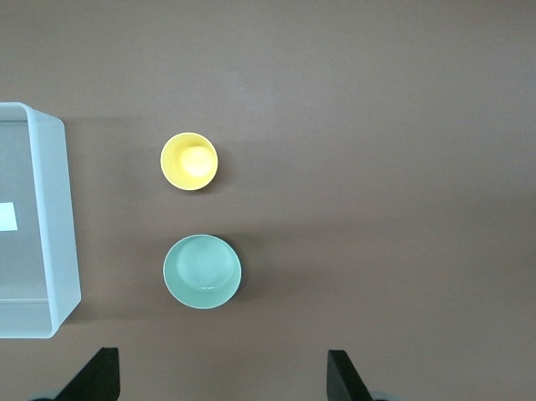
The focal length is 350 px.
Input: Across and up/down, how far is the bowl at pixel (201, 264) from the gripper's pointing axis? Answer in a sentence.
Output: Go 6.7 cm left and 4.4 cm down.
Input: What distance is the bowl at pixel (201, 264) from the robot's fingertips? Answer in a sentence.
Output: It's 42.6 cm.
